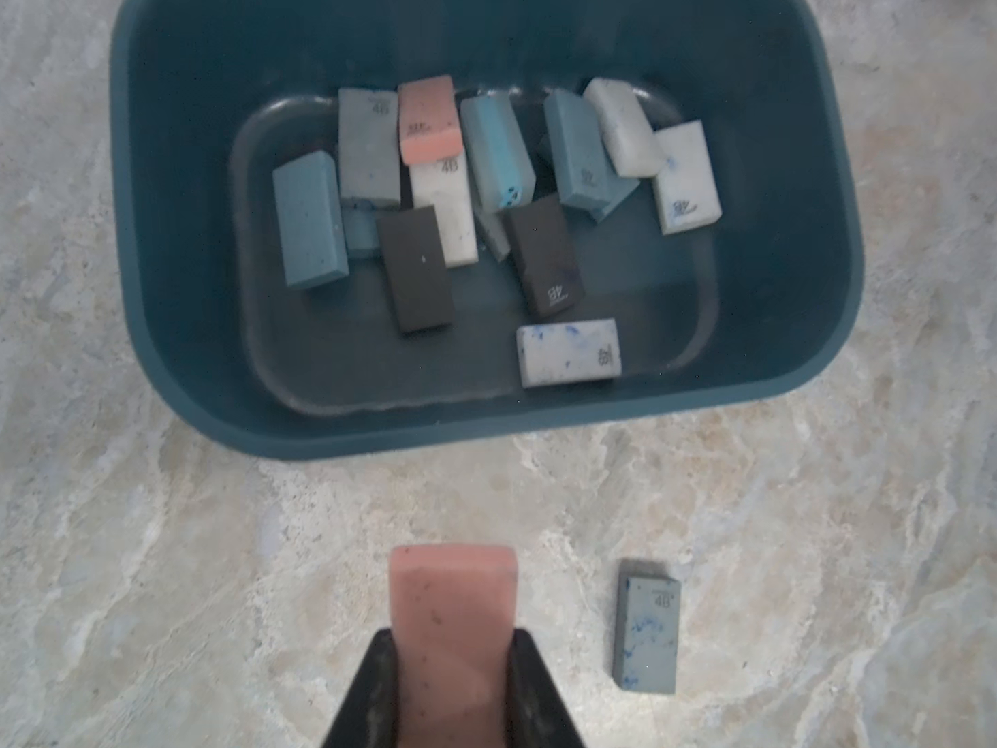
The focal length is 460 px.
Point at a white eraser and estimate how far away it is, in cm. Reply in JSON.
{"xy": [565, 353], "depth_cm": 20.0}
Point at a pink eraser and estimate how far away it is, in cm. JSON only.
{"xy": [429, 112], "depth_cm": 18.7}
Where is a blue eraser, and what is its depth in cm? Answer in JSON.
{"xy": [315, 259], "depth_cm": 17.4}
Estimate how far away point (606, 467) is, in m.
0.211
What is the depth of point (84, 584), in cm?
18.1
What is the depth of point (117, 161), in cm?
13.4
